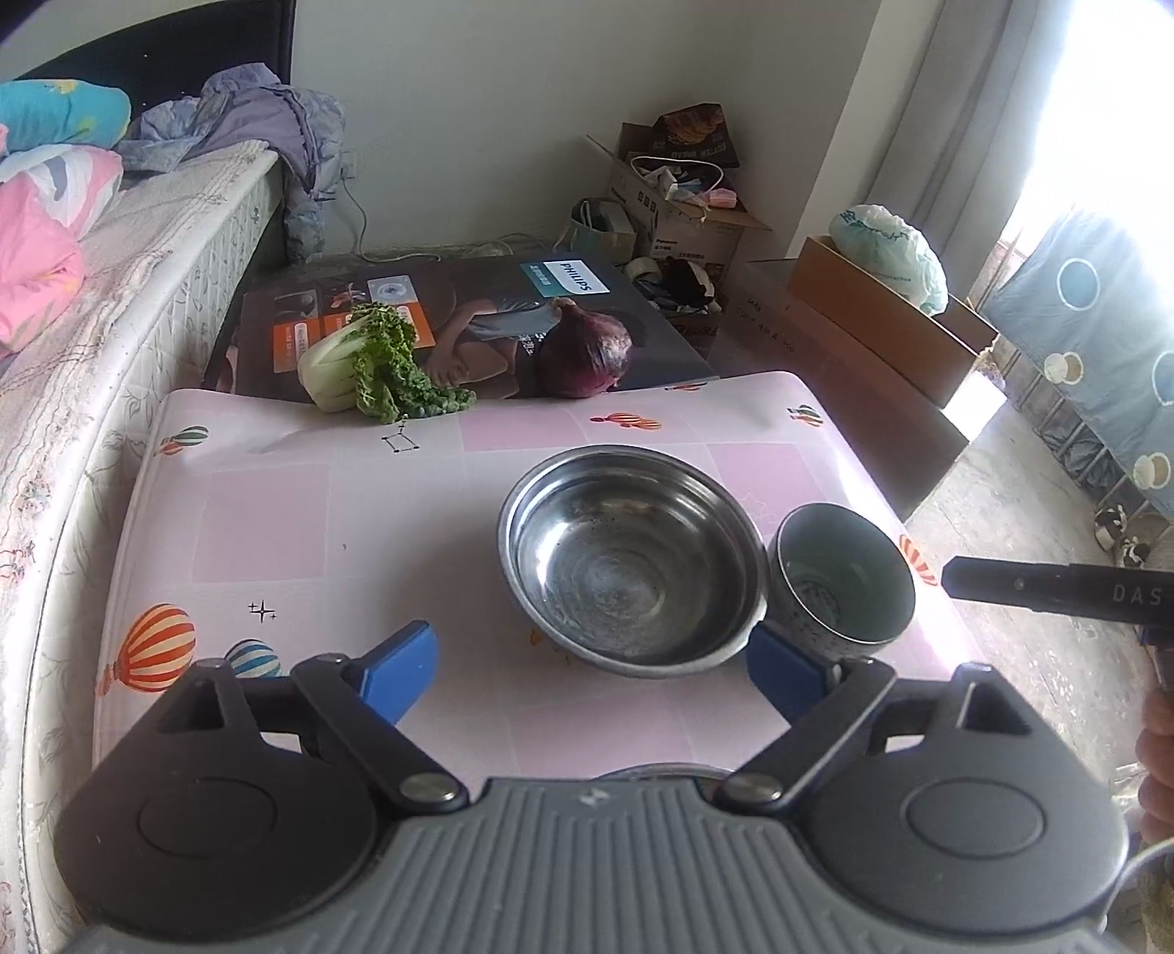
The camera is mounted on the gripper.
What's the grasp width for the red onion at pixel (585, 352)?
3.4 inches
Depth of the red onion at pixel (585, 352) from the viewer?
19.9 inches
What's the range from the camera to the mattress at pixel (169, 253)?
19.5 inches
